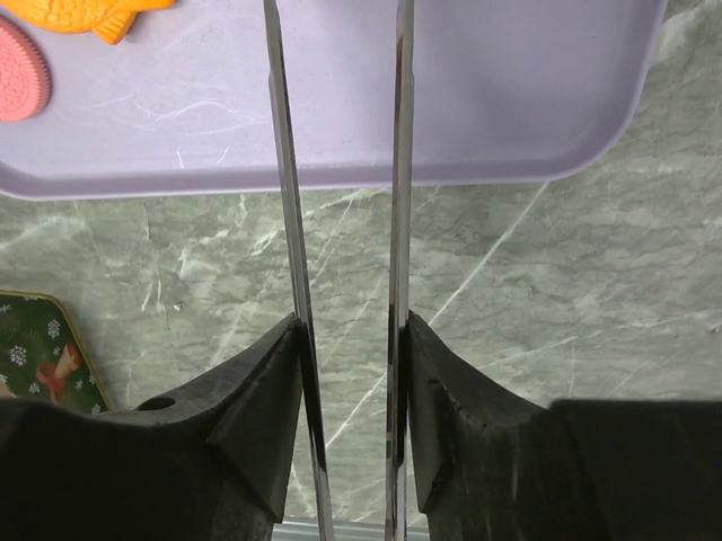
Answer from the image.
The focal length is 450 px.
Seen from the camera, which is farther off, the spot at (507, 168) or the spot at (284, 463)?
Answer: The spot at (507, 168)
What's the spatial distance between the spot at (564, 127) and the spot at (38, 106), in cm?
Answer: 23.3 cm
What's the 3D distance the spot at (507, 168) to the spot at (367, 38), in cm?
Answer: 8.3 cm
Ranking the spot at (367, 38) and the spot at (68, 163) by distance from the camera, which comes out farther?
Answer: The spot at (68, 163)
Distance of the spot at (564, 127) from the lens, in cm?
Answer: 19.7 cm
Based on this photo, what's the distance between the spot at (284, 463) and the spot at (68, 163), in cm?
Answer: 19.2 cm
